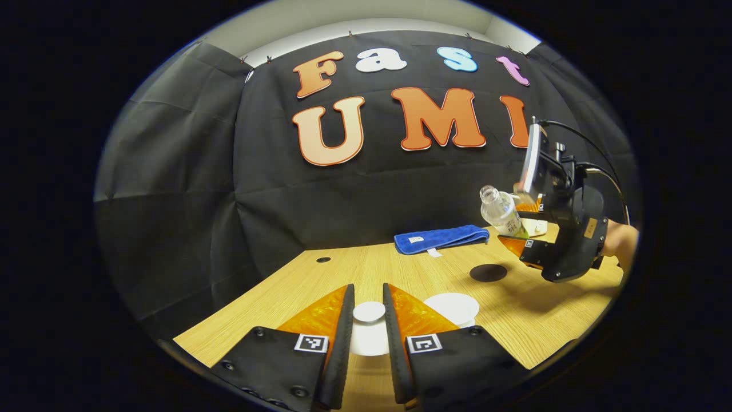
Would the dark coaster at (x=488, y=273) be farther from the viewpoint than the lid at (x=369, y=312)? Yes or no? yes
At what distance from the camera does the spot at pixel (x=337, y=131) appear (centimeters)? Estimated at 69.1 cm.
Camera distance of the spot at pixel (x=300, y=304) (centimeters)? Around 34.9 cm.
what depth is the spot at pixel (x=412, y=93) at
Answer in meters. The camera is 0.596 m from the spot at pixel (x=412, y=93).
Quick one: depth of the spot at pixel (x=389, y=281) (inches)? Looks like 17.7 in.
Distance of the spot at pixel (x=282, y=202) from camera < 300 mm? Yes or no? no
